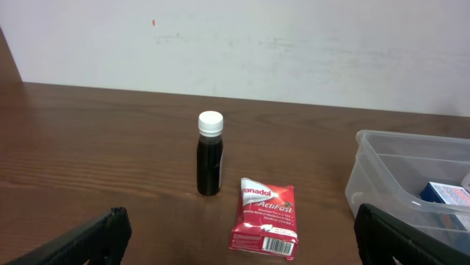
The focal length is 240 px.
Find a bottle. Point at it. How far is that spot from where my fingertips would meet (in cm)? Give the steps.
Where the fingertips would meet: pixel (234, 217), depth ~ 9.5 cm
Bottle: pixel (211, 118), depth ~ 28.1 cm
Forward = object depth - fingertip depth = 28.1 - 9.5 = 18.6 cm
Right of the fingertips ~ -2.9 cm
Down from the fingertips ~ -5.1 cm
Distance = sqrt(forward**2 + right**2 + down**2) = sqrt(18.6**2 + (-2.9)**2 + (-5.1)**2) = 19.5 cm
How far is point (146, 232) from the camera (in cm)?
27.2
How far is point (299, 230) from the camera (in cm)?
29.1
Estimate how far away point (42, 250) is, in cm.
6.1
